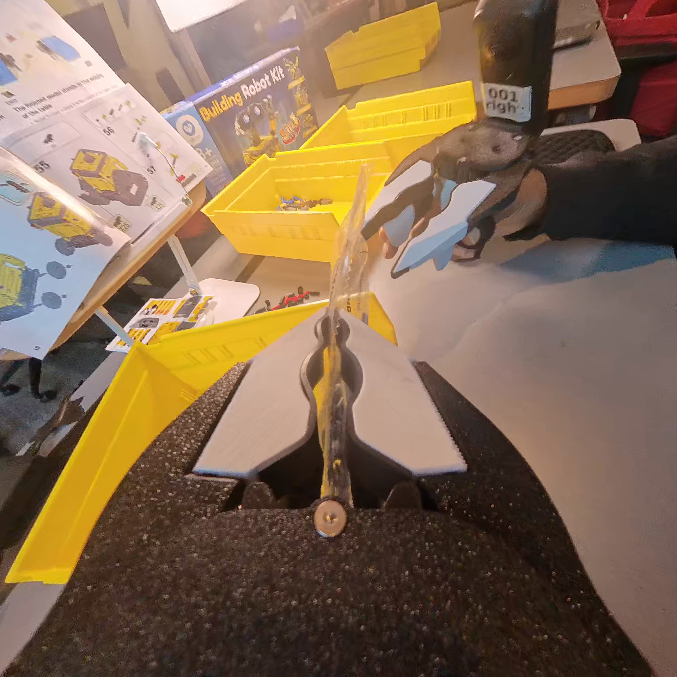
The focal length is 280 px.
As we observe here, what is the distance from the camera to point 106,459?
270 millimetres

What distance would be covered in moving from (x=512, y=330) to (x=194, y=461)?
0.348 meters

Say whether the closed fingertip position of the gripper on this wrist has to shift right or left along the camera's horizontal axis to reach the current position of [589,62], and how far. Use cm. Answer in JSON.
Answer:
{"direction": "right", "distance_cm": 47.7}

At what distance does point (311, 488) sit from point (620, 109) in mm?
1117

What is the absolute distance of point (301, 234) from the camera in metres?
0.455

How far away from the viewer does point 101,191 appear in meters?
0.324

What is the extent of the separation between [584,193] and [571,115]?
0.466 m

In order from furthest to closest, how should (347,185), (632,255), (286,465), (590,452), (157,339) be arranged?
(347,185) > (157,339) > (632,255) > (590,452) > (286,465)

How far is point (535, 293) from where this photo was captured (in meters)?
0.345

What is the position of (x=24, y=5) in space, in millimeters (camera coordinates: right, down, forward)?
(-343, -364, 310)

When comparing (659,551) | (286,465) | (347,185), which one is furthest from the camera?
(347,185)

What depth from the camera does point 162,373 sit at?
1.147 ft

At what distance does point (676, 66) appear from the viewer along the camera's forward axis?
25.96 inches

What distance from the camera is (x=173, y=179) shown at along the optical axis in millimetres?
387

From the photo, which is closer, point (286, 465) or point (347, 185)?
point (286, 465)

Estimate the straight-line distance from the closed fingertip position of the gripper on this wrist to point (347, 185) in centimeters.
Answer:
50.9

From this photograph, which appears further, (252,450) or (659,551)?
(659,551)

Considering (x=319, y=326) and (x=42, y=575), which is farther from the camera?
(x=42, y=575)

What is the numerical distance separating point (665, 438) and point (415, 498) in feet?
1.003

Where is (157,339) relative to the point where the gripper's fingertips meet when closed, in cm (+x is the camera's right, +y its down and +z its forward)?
(-30.0, 1.6, 31.9)

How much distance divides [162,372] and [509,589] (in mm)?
391

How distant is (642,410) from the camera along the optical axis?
0.245m

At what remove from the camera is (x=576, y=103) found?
519 mm

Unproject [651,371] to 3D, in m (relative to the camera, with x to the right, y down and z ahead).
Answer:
(0.287, 0.031, 0.261)

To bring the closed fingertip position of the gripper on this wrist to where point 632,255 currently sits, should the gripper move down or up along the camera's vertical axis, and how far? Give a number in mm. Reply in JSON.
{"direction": "up", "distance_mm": 85}

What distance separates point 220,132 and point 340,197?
0.852ft

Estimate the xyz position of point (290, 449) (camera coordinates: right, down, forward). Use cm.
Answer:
(-1.2, 2.7, 6.8)
